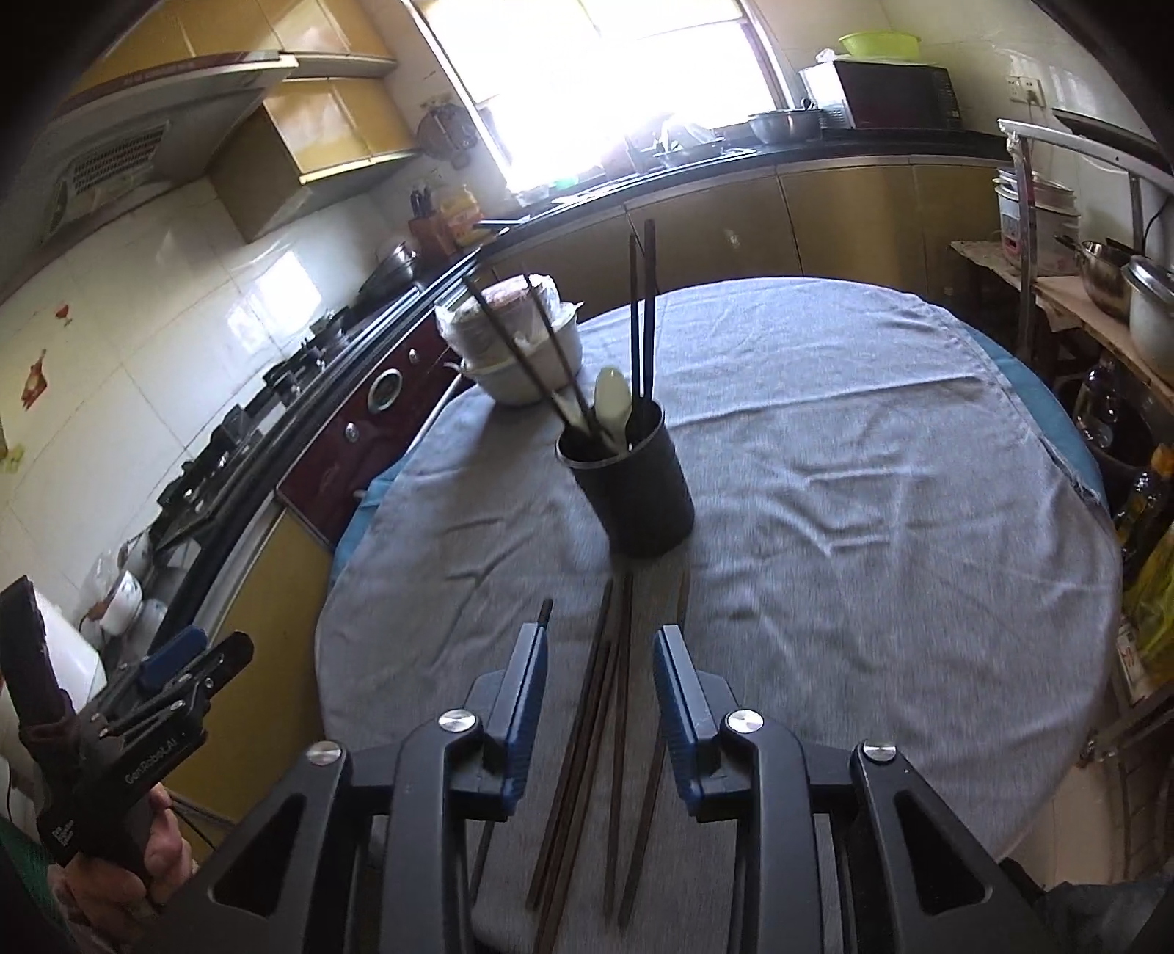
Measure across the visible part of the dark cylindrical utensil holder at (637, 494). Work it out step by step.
Physical size ≈ 7.0 cm
Opposite edges: (588, 500), (680, 468)
Apparent size = √((680 − 588)² + (500 − 468)²) = 97 px
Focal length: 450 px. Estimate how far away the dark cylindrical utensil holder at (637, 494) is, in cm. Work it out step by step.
Distance from the camera = focal length × physical size ÷ apparent size = 450 × 7.0 ÷ 97 = 32.5 cm
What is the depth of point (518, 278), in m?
0.569
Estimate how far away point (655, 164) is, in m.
1.173
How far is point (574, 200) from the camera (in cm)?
109.0
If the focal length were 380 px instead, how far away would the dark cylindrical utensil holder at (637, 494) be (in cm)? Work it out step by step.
Distance from the camera = focal length × physical size ÷ apparent size = 380 × 7.0 ÷ 97 = 27.4 cm
